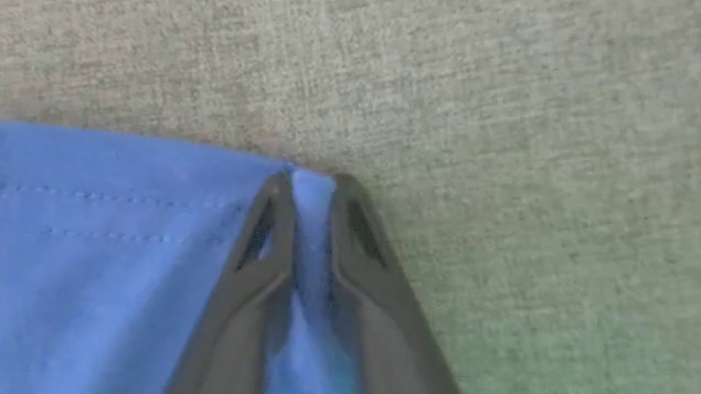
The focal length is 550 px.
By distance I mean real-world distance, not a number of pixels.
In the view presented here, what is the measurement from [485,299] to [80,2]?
101mm

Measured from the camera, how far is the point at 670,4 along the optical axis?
9.7 centimetres

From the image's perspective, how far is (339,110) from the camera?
10.2cm

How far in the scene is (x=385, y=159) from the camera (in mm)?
102

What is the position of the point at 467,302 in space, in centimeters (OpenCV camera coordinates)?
(2.1, 1.9, 10.2)

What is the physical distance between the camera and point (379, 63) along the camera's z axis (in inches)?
3.96

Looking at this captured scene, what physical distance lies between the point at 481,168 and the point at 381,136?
1.9 cm

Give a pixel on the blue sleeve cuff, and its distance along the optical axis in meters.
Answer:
(30,299), 0.108 meters

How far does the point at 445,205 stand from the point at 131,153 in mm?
61

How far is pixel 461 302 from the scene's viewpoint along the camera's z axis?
0.336 ft

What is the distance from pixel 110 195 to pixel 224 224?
0.079 ft

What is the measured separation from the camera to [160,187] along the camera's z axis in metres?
0.10

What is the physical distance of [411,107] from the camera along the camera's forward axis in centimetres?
10.0

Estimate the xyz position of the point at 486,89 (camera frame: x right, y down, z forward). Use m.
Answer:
(0.025, -0.020, 0.099)

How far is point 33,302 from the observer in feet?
0.36
